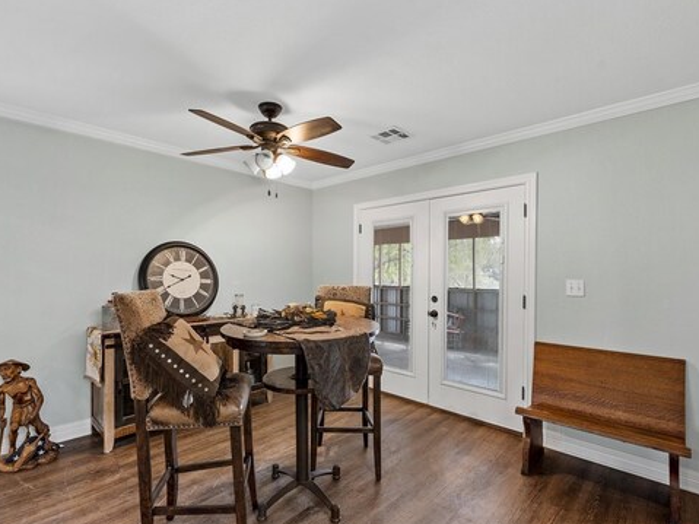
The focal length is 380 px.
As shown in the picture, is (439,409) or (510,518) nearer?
(510,518)

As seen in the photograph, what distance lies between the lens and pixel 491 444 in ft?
9.99

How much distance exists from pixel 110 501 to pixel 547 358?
309 centimetres

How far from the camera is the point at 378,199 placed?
14.2 ft

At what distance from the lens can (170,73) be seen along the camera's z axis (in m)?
2.29

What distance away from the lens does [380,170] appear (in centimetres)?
429

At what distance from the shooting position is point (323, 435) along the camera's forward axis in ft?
10.1

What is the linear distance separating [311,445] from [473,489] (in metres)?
1.06

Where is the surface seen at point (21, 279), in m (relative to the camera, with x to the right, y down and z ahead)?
(-2.49, 0.13, 2.78)

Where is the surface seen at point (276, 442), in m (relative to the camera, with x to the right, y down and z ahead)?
(-0.58, 1.41, 2.94)

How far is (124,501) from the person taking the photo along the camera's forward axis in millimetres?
2150

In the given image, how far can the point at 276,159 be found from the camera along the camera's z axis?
267 cm

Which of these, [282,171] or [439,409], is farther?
[439,409]

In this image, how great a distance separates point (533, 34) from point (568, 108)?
3.58 feet

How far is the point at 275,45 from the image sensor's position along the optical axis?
2.03 metres

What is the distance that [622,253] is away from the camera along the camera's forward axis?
279 centimetres

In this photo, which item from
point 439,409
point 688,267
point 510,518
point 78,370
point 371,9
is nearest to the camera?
point 371,9

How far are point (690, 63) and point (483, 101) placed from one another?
3.59 feet

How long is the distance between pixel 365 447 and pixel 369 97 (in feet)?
8.42

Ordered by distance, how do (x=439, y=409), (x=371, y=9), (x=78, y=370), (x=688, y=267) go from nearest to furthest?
(x=371, y=9) → (x=688, y=267) → (x=78, y=370) → (x=439, y=409)

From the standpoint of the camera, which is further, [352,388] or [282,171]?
[282,171]

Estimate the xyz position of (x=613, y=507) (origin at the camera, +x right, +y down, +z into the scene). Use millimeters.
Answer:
(1525, 1424, 2273)

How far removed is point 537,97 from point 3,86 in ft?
11.6
